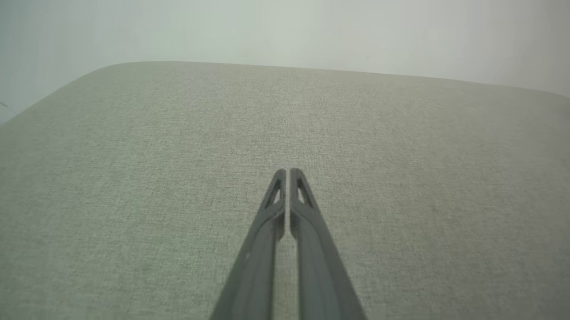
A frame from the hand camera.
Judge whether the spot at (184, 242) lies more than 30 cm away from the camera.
no
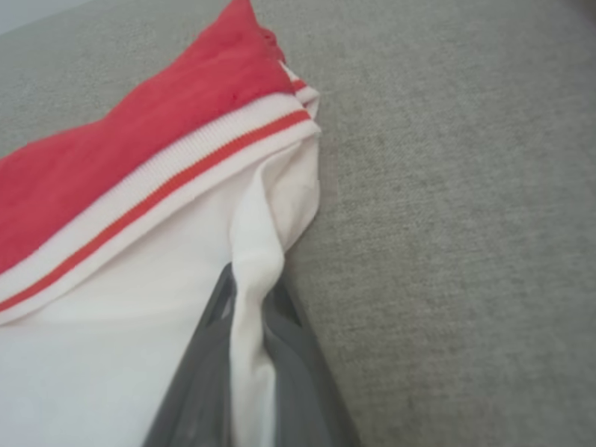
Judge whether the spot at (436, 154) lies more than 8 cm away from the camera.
yes
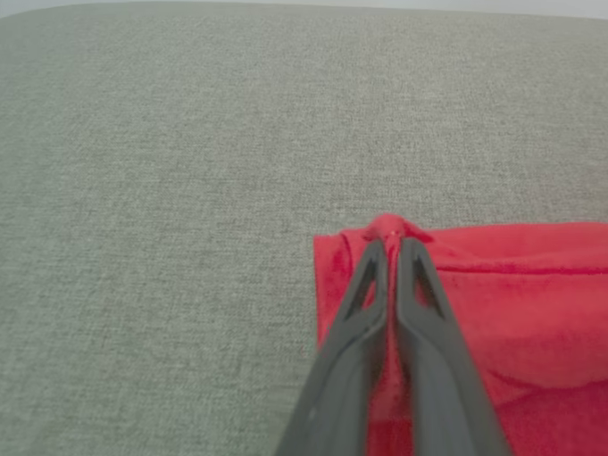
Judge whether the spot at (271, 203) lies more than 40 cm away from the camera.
no
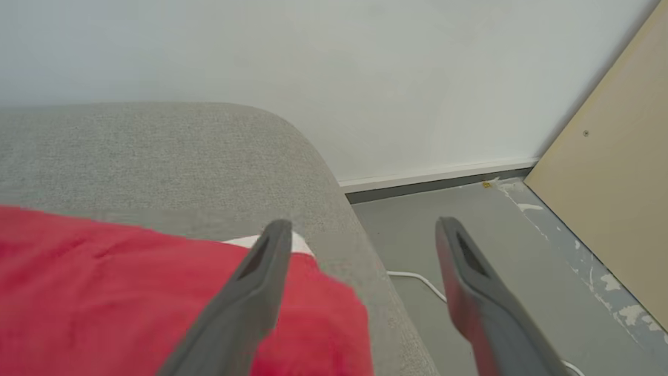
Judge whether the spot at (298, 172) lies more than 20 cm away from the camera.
yes
